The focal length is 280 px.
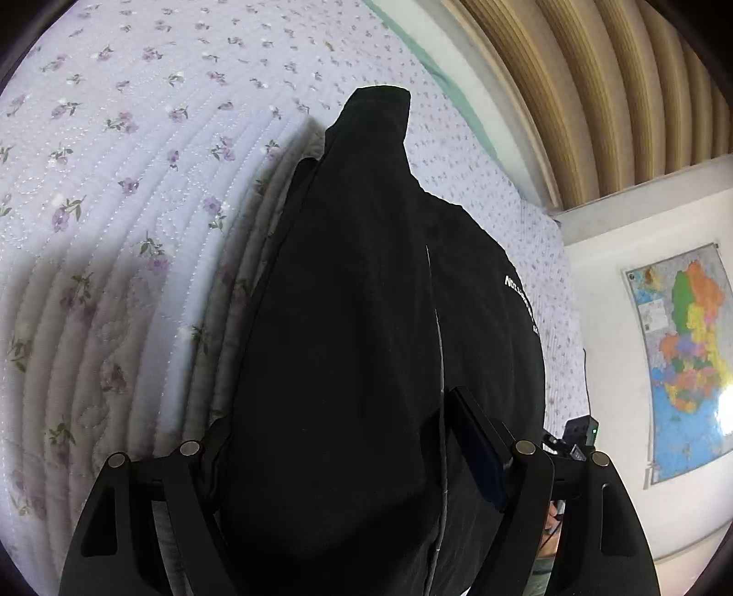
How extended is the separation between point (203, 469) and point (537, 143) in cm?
103.8

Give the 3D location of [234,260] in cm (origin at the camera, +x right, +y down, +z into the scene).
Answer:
(-6.9, -2.7, 14.1)

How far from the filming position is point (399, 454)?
8.8 cm

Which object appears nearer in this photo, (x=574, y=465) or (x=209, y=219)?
(x=574, y=465)

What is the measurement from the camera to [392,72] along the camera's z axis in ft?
1.129

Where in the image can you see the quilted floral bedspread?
[115, 193]

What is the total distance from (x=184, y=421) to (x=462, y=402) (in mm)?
120

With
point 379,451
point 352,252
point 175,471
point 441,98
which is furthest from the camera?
point 441,98

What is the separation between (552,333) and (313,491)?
32.91 inches

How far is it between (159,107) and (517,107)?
2.873ft

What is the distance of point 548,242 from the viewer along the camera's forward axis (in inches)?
30.50

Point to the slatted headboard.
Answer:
(596, 92)

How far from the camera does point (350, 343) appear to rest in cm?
10.0

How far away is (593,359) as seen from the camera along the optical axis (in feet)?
2.725

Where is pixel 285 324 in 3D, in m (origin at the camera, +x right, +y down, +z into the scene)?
(-0.027, 0.005, 0.099)

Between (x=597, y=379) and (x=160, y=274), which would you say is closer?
(x=160, y=274)

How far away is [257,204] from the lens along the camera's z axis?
160 mm

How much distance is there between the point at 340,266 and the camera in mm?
112

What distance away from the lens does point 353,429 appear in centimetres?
8.8
